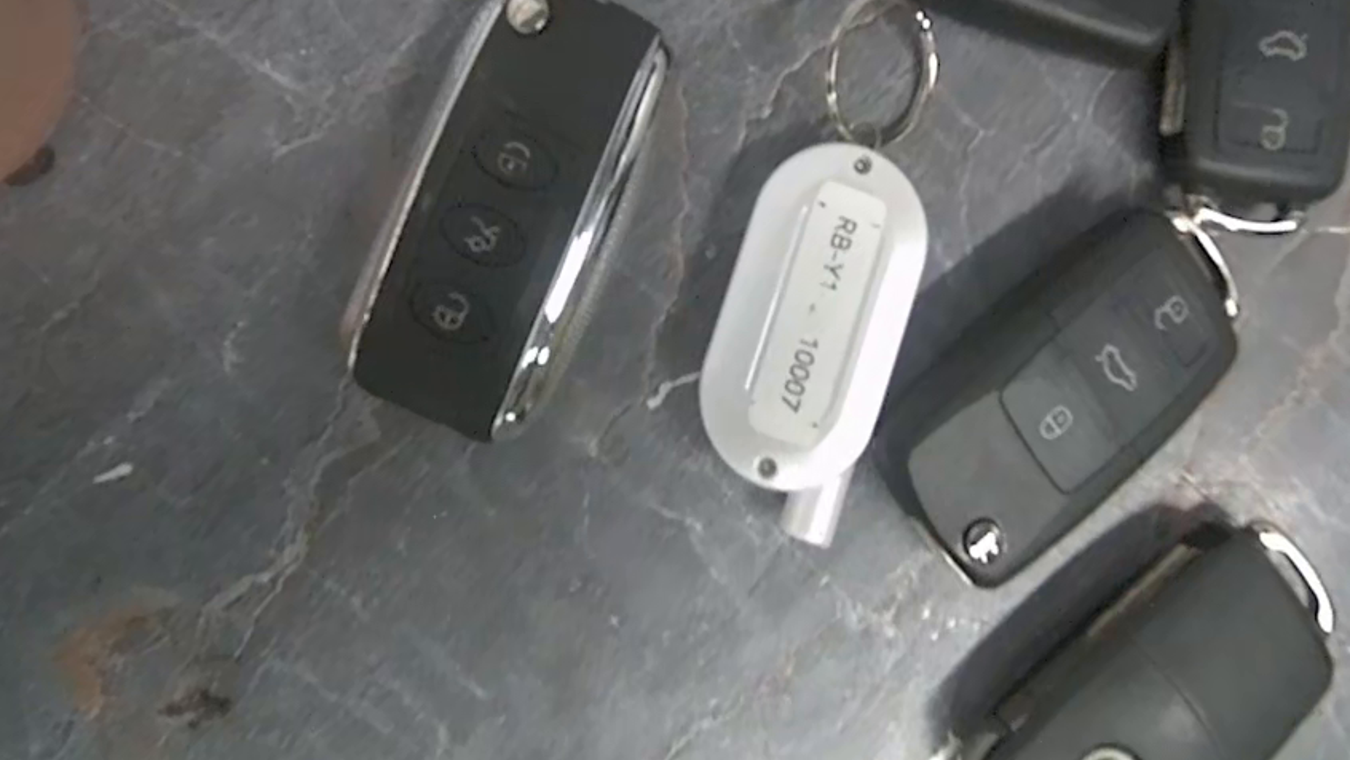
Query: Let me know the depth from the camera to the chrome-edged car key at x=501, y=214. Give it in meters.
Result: 0.161m
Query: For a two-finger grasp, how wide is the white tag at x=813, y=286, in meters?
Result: 0.030m
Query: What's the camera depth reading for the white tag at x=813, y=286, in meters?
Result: 0.175m
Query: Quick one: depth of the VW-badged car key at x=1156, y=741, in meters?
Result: 0.172m
